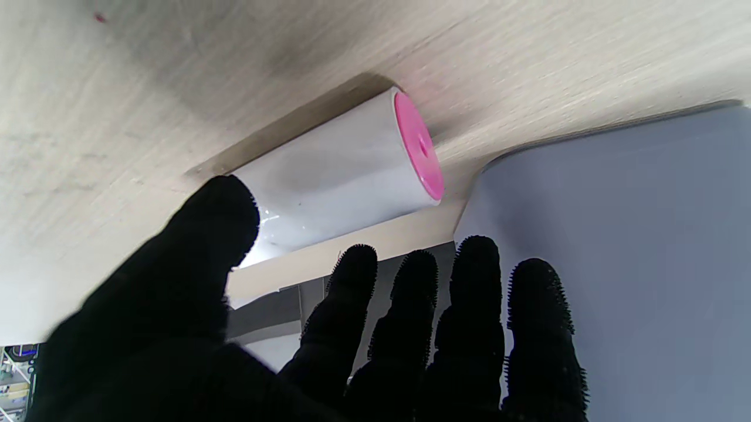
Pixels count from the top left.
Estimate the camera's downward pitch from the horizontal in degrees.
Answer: 20
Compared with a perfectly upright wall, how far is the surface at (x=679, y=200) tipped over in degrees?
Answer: 0
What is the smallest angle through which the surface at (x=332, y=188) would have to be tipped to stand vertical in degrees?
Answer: 36
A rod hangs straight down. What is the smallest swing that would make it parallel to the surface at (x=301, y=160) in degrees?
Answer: 3
